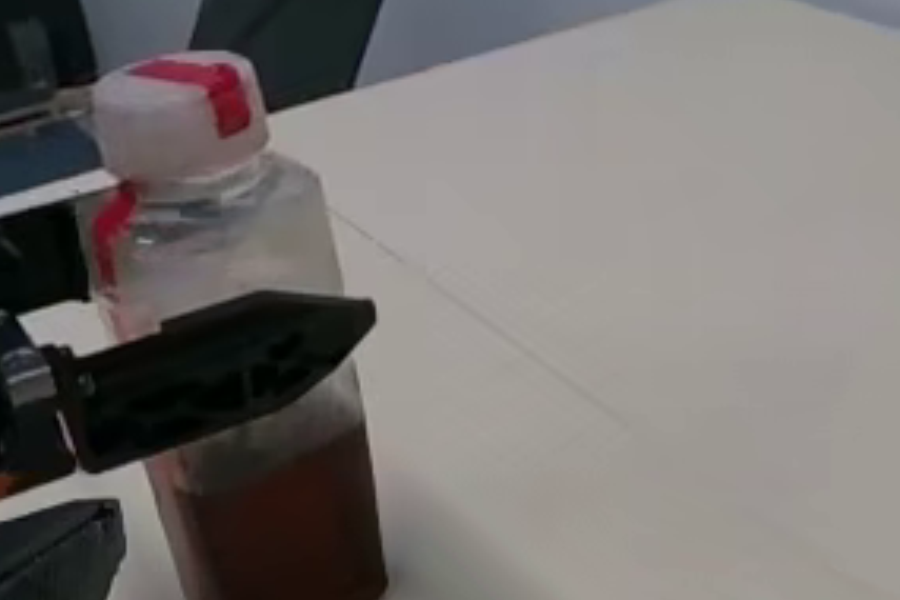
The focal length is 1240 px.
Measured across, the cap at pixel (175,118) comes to 4.0 cm.
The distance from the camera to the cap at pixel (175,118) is 28.9 cm.
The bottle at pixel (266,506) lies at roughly 33.3 cm from the camera.
